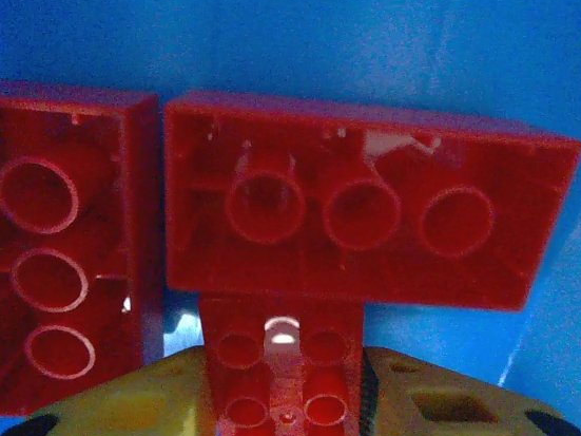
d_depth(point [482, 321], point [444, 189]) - 1.6 inches
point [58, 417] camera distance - 2.5 inches
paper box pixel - paper box not visible
